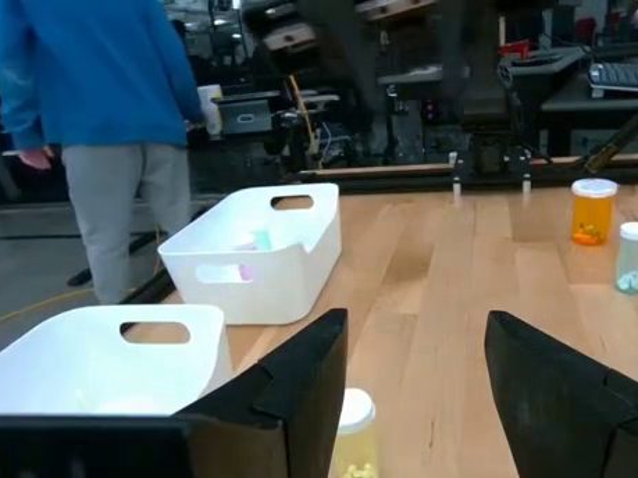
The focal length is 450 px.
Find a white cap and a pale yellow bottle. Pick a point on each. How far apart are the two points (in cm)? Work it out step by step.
White cap: at (357, 407), depth ≈ 24.4 cm
Pale yellow bottle: at (355, 459), depth ≈ 25.3 cm
Offset across the image ≈ 3.2 cm
Depth offset = 25.3 - 24.4 = 0.9 cm
Distance = √(offset across the image² + depth offset²) = √(3.2² + 0.9²) = 3.3 cm
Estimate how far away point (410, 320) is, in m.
0.423
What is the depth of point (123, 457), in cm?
3.5
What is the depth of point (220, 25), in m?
2.841
